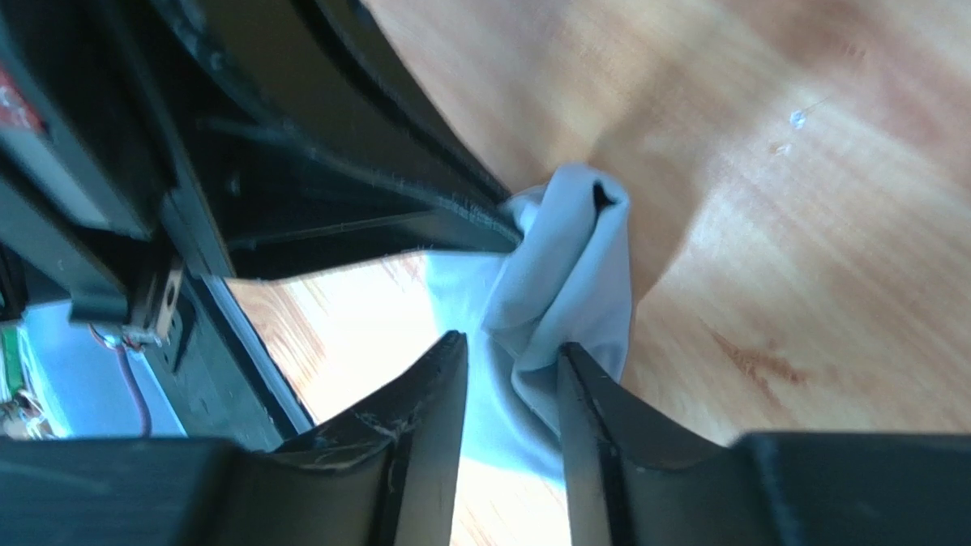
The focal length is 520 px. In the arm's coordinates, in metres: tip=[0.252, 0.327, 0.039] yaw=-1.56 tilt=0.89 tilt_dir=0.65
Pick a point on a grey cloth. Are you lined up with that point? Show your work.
Grey cloth: pixel (560, 279)
Spot straight below the gripper: (509, 349)
Gap right in the picture ≈ 0.014 m
Gap up in the picture ≈ 0.021 m
Picture right, in the arm's axes = (cos(yaw), sin(yaw)) = (cos(-1.56), sin(-1.56)) = (0.011, -1.000)
Picture up, in the arm's axes = (-sin(yaw), cos(yaw)) = (1.000, 0.011)
Move = gap right × picture right + gap up × picture up = 0.014 × (0.011, -1.000) + 0.021 × (1.000, 0.011) = (0.021, -0.014) m
New position = tip + move = (0.252, 0.327) + (0.021, -0.014) = (0.273, 0.313) m
Length of the move = √(0.021² + (-0.014)²) = 0.025 m
Lined up (within 0.02 m)? 0.025 ≥ 0.02, so no
